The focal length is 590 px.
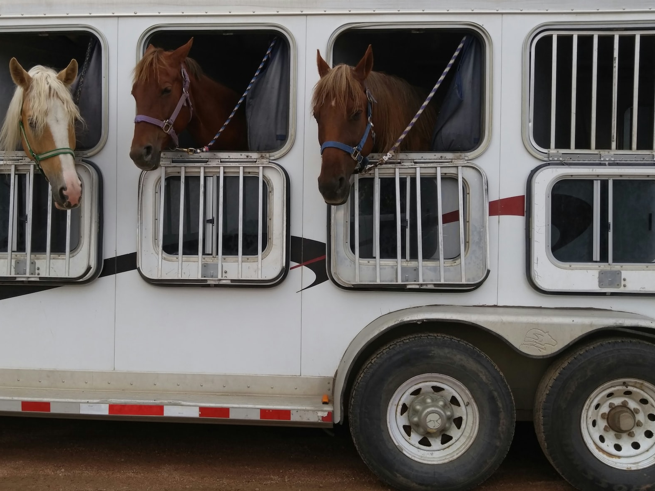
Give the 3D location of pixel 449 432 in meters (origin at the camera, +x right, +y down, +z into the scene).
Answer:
(0.69, 1.06, 3.34)

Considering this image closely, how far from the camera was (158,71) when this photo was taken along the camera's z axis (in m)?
3.33

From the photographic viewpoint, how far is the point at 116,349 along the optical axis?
3556 mm

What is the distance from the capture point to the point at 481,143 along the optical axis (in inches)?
133

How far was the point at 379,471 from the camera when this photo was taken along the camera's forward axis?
3.31 meters

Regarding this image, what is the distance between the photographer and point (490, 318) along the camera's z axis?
327cm

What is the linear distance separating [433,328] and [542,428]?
0.81 meters

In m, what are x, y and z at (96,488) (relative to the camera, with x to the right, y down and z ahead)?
(-1.35, 1.42, 3.44)

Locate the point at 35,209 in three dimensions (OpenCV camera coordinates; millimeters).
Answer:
(-1781, -222, 3587)

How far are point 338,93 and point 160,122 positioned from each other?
3.40 ft

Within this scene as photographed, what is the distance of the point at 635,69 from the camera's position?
326 cm

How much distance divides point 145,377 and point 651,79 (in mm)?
3411

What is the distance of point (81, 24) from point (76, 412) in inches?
91.0

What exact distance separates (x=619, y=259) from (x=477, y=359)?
98 cm

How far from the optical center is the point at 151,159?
129 inches

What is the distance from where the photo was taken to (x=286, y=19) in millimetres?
3472

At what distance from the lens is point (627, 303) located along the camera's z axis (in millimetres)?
3321

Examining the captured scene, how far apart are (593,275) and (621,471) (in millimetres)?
1079
